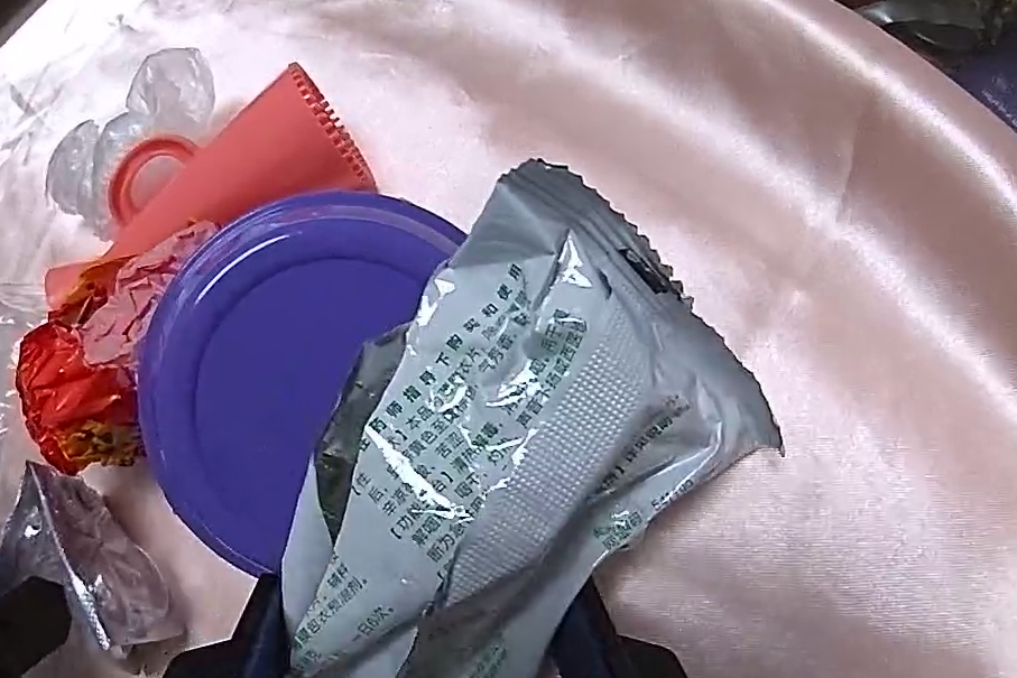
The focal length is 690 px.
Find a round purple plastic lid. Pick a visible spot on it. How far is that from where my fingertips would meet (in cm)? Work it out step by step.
Where the fingertips would meet: pixel (422, 613), depth ~ 12.9 cm
Round purple plastic lid: pixel (259, 331), depth ~ 11.3 cm
Ahead = object depth - fingertip depth = 11.3 - 12.9 = -1.6 cm
Right of the fingertips ~ -2.7 cm
Down from the fingertips ~ -5.2 cm
Total distance = sqrt(ahead**2 + right**2 + down**2) = sqrt((-1.6)**2 + (-2.7)**2 + (-5.2)**2) = 6.1 cm
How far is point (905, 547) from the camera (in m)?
0.10
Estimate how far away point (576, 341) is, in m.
0.09
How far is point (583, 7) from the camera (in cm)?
15.9
